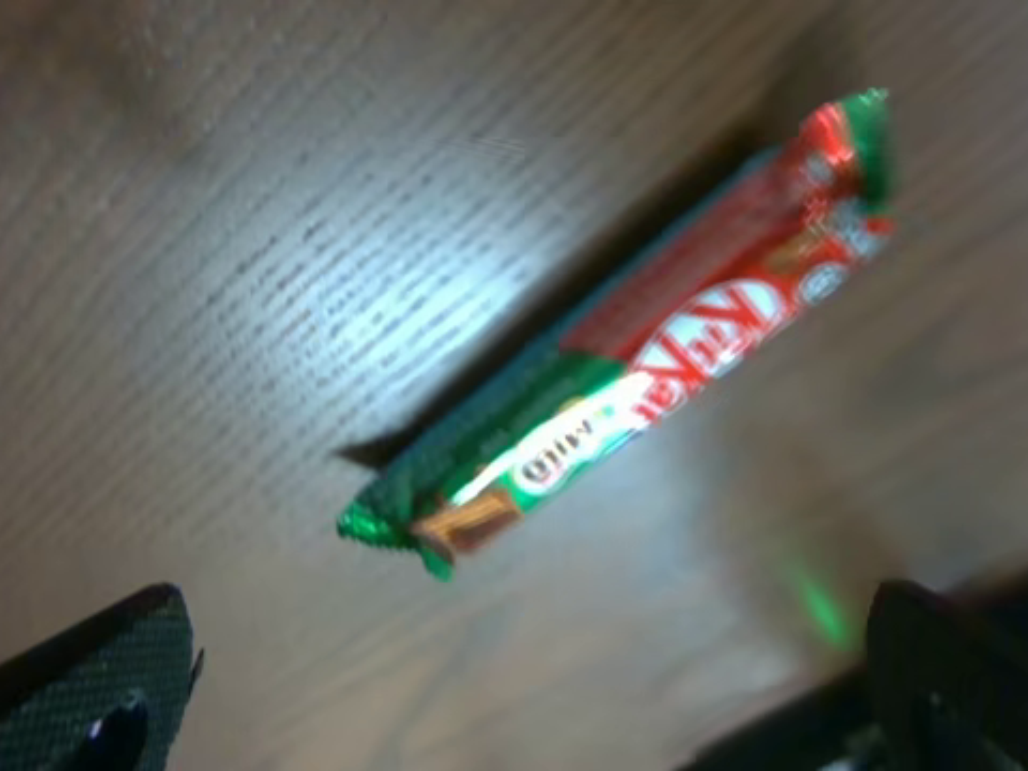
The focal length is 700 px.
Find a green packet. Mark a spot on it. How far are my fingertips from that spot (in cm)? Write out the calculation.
Where the fingertips would meet: pixel (516, 637), depth ≈ 9.5 cm
Green packet: pixel (778, 234), depth ≈ 13.4 cm
Forward = object depth − fingertip depth = 13.4 − 9.5 = 3.9 cm
Right of the fingertips ≈ 5.0 cm
Down from the fingertips ≈ -6.3 cm
Distance = √(forward² + right² + down²) = √(3.9² + 5.0² + (-6.3)²) = 8.9 cm
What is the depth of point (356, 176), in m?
0.126
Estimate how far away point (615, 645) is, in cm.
25.8
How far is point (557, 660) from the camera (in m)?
0.255
